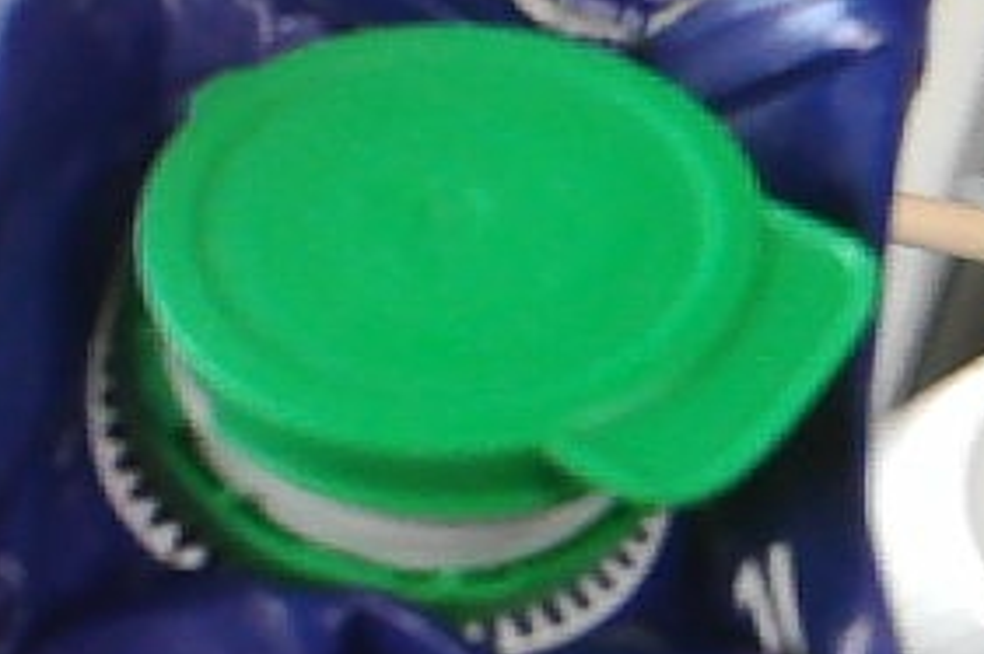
Operator: Width of the green cap located at 470,274 please. Answer in metres.
Robot: About 0.032 m
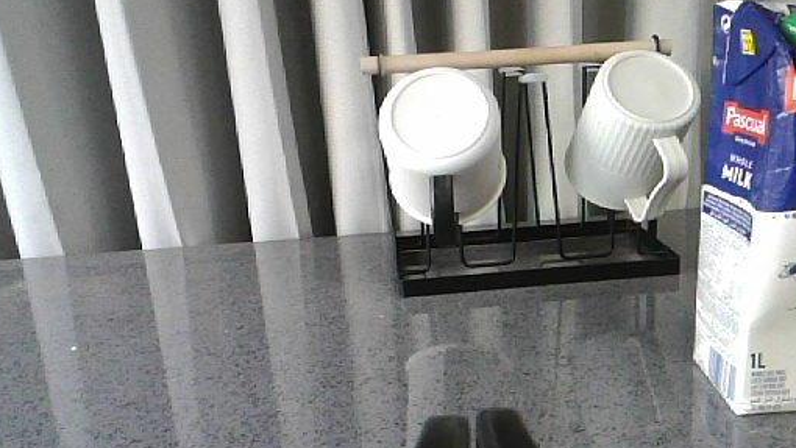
Operator: Width of the mug located at 626,160 please. Answer in metres.
Robot: About 0.081 m
